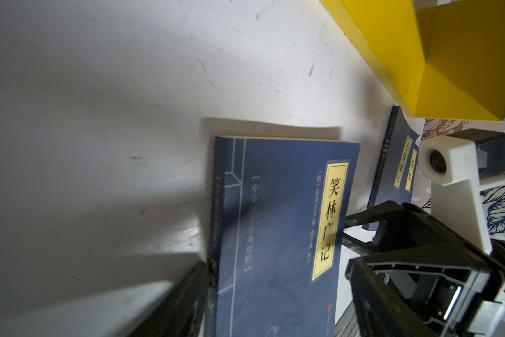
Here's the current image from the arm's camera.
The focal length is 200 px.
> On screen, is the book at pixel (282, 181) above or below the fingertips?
above
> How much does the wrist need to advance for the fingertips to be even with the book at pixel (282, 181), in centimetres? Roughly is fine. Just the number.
3
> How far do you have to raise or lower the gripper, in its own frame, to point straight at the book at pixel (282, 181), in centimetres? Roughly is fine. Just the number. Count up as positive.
3
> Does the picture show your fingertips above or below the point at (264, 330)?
above
